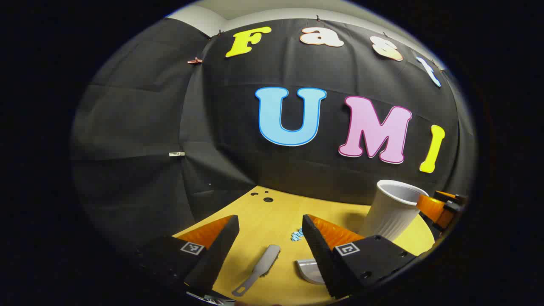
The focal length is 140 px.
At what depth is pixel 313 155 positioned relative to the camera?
0.600 meters

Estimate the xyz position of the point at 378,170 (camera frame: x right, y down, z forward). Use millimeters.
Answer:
(510, 78, 501)

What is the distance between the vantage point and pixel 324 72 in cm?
45.1

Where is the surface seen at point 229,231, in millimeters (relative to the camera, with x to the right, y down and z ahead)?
(-42, 86, 111)

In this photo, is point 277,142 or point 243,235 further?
point 277,142

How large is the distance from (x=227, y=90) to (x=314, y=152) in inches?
22.72

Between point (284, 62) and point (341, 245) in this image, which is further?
point (284, 62)

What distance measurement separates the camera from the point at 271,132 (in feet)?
2.047

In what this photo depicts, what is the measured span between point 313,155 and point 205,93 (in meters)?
0.743

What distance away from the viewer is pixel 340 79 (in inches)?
17.24

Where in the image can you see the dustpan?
(309,270)

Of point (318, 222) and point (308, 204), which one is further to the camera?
point (308, 204)

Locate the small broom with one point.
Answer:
(259, 268)

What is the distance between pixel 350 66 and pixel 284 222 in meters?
0.809

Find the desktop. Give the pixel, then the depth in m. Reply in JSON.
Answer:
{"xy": [272, 212], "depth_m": 0.549}

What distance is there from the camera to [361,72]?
38.4cm

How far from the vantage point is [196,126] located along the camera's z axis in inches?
27.08

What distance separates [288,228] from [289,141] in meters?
0.418

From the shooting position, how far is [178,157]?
26.19 inches

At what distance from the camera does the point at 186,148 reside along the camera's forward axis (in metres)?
0.685
